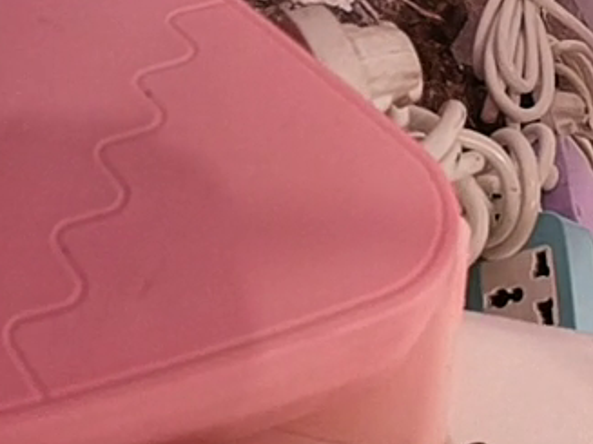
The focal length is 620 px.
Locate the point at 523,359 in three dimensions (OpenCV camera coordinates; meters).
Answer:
(0.044, 0.027, 0.113)

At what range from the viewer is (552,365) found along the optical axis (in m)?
0.113

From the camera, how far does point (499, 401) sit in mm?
109

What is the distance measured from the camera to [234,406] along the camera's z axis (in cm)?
6.3

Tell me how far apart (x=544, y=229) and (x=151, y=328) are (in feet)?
0.673

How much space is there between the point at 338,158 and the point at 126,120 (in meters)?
0.026

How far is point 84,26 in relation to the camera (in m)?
0.079

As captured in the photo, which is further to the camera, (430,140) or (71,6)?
(430,140)

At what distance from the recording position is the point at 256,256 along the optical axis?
6.7 centimetres

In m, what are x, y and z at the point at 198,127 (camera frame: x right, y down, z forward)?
(-0.012, -0.011, 0.073)

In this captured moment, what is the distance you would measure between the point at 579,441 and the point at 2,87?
114mm

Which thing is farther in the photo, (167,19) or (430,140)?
(430,140)

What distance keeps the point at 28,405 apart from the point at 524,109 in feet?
0.885

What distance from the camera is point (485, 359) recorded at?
0.368ft

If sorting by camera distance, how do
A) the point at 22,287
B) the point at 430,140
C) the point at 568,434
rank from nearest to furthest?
the point at 22,287
the point at 568,434
the point at 430,140

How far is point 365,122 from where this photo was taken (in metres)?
0.076

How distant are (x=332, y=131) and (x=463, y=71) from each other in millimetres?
257

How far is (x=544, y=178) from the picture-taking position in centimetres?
24.3

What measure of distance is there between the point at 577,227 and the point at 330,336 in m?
0.208

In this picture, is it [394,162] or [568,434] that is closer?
[394,162]

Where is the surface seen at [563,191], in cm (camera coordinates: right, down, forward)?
(12.1, -1.2, 26.5)

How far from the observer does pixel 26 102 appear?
0.072m

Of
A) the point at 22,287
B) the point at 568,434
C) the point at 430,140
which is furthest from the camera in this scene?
the point at 430,140
